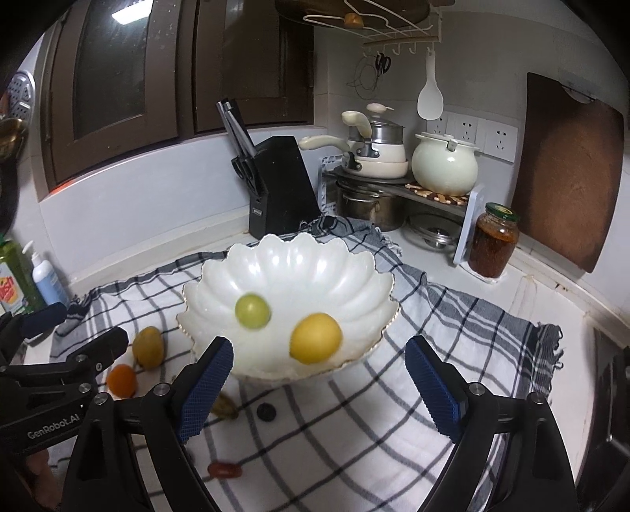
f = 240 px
In photo terms, if a rope tied to the yellow mango is pulled rightwards, does the yellow mango move away from the centre or toward the centre?
toward the centre
If someone wrote a plus sign in front of their answer for the length of the green fruit @ (252, 310) minus the length of the white scalloped bowl @ (299, 260), did they err?
yes
Moving the yellow mango which way, right or left, would make it more off-centre in the picture?
left
